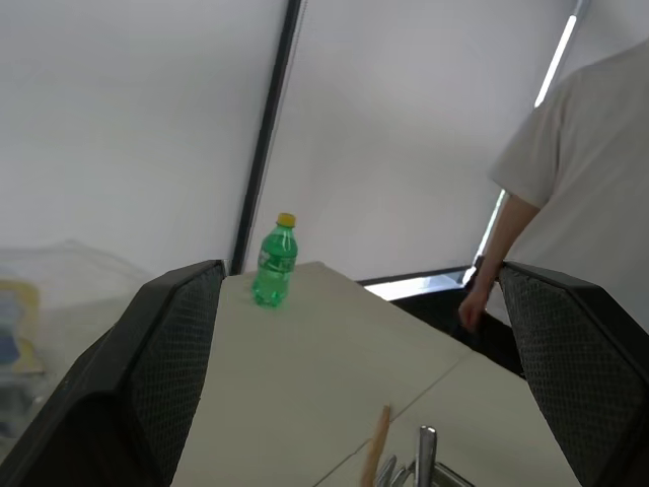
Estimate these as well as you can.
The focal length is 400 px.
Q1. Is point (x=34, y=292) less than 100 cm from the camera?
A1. Yes.

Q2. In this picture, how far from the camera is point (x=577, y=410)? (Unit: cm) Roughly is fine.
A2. 7 cm.

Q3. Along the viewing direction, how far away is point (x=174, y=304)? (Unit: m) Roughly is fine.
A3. 0.07 m.

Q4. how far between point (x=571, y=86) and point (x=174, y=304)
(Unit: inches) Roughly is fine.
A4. 41 in.

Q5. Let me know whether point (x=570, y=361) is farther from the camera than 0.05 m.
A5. Yes.

